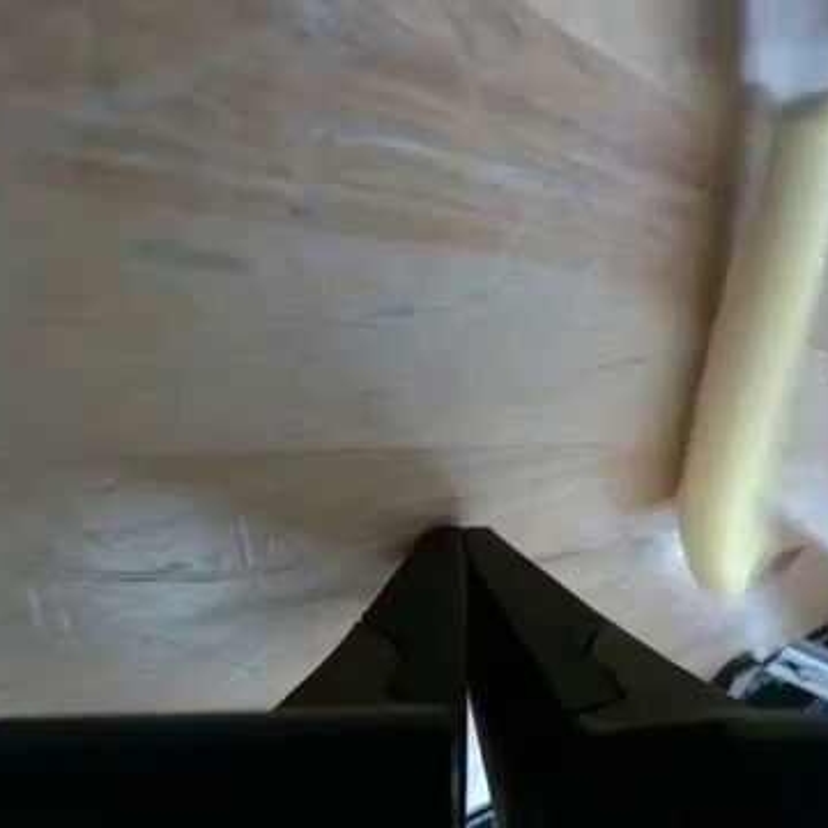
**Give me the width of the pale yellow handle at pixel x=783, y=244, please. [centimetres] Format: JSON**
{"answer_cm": 1.4}

